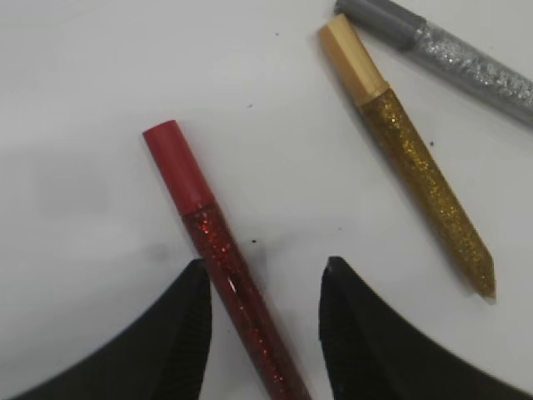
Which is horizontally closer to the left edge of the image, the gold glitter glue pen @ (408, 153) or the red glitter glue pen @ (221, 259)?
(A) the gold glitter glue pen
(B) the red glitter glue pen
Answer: (B)
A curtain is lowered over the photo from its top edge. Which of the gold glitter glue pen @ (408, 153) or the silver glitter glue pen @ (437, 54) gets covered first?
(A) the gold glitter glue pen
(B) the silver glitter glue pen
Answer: (B)
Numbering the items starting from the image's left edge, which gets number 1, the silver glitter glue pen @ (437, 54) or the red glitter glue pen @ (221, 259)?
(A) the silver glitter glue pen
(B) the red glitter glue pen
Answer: (B)
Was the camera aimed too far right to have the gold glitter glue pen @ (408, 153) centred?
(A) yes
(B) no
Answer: (B)
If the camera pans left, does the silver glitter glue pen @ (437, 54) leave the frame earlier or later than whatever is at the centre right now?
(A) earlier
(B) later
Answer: (A)
